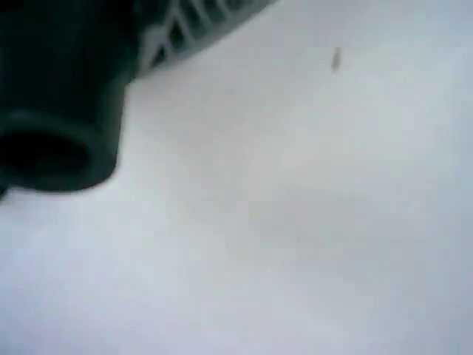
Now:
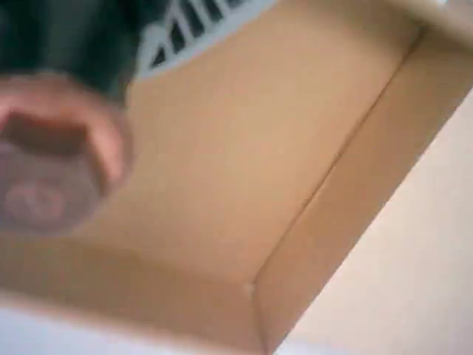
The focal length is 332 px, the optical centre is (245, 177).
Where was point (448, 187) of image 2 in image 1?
out of view
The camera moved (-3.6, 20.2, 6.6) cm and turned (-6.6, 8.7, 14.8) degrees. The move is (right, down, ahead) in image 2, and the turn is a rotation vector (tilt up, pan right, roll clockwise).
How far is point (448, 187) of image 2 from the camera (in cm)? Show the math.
In image 1: out of view, so can't triangulate
Estimated depth ≈ 17.0 cm
